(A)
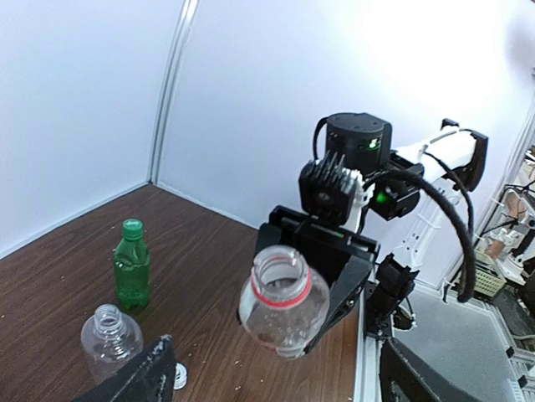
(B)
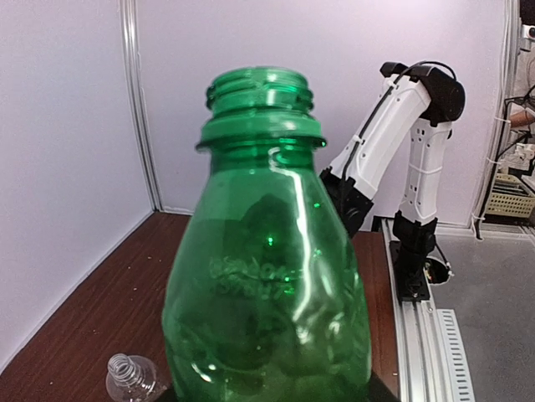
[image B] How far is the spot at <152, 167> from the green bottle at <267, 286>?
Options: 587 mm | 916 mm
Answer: 916 mm
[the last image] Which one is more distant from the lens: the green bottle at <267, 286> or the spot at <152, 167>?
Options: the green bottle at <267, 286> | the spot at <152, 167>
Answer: the spot at <152, 167>
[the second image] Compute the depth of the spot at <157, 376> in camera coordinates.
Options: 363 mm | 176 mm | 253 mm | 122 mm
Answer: 253 mm
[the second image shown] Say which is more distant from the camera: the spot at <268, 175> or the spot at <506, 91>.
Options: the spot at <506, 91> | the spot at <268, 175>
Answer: the spot at <506, 91>
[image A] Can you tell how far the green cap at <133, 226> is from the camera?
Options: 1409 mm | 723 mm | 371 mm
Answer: 371 mm
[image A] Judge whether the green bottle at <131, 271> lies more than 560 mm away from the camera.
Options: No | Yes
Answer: No
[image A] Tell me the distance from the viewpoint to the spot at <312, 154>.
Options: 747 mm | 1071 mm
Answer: 747 mm
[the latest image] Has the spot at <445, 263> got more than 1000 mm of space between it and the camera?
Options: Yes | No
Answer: No
